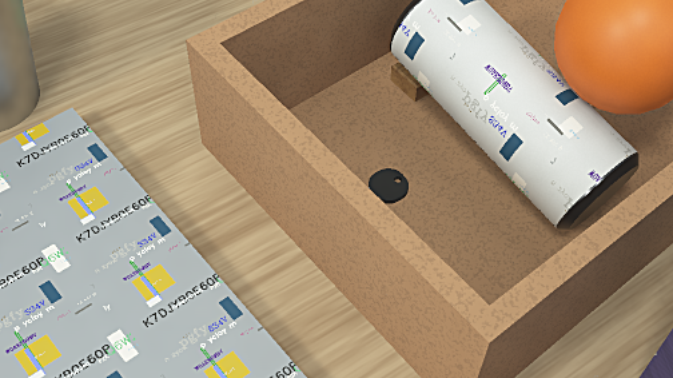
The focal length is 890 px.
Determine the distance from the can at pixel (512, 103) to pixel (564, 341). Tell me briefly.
Around 114 millimeters, point to point.
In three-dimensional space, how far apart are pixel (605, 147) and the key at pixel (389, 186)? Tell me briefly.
About 110 millimeters apart.
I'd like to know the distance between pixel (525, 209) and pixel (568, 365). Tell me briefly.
Roughly 86 millimeters in a straight line.
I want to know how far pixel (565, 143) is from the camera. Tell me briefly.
Its depth is about 409 millimeters.
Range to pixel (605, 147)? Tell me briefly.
Depth: 407 millimeters.
